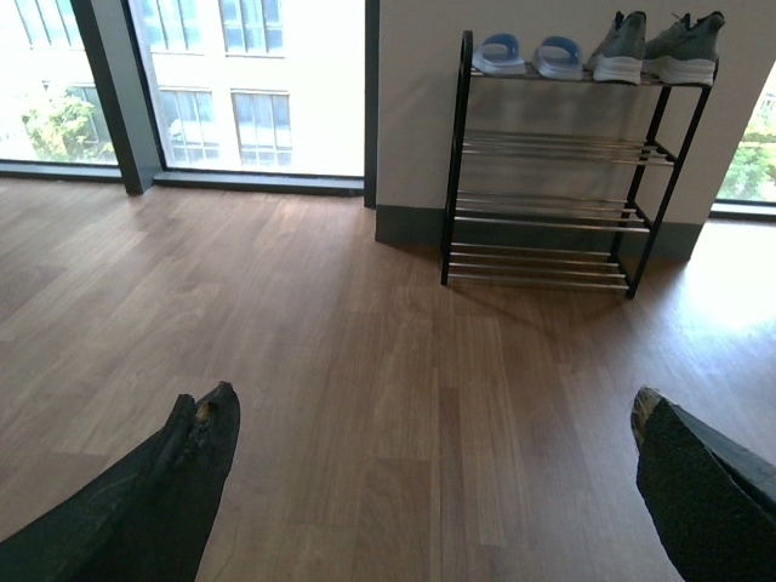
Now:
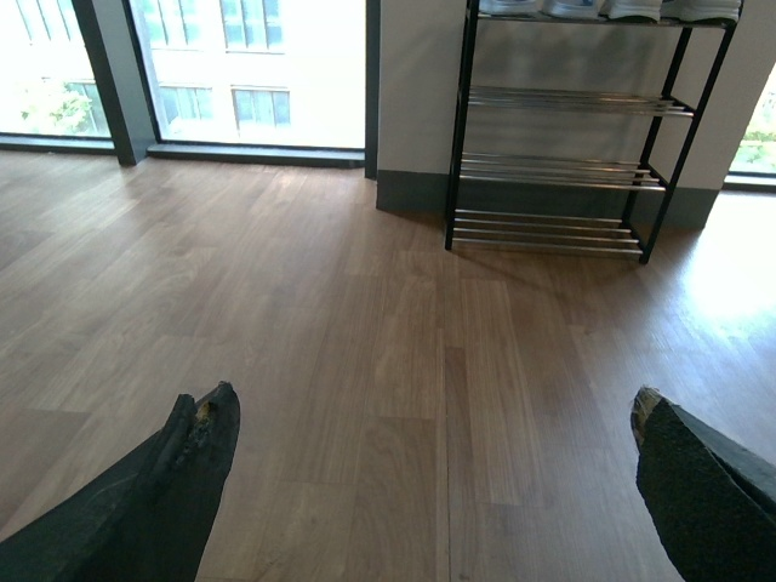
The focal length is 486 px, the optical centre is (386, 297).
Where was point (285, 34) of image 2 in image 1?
[285, 40]
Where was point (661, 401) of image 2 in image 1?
on the gripper
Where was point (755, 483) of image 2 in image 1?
on the gripper
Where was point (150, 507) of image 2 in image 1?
on the gripper
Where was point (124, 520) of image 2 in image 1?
on the gripper
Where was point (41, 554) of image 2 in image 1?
on the gripper
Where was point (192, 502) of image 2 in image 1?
on the gripper
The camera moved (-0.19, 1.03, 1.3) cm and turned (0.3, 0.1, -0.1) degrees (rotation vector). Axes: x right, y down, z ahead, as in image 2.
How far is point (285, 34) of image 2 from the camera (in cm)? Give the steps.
Match in image 1: (285, 40)
Lens distortion: small
With the camera's turn undone = (285, 40) rotated by (-0.3, -0.1, 0.1) degrees = (285, 43)
Shift in y = 43 - 34 = 9 px, too small to triangulate
Estimated depth: about 159.5 cm
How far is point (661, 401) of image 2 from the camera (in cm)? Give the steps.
Match in image 1: it moves with the camera, so can't triangulate
Estimated depth: about 9.1 cm
